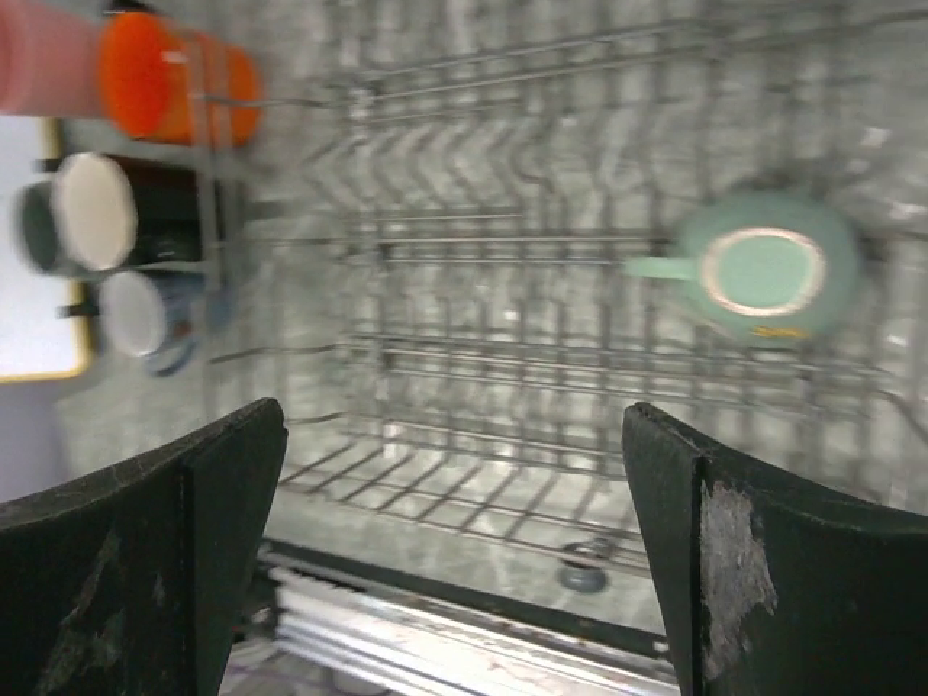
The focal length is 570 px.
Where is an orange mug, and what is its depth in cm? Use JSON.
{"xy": [147, 80], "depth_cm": 43.2}
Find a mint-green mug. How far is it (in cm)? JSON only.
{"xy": [764, 267], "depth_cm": 26.3}
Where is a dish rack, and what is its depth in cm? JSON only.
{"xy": [458, 167], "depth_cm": 39.9}
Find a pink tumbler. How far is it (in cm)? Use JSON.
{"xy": [47, 42], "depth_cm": 40.1}
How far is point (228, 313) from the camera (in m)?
0.515
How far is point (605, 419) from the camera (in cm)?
38.3
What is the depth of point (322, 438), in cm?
50.4
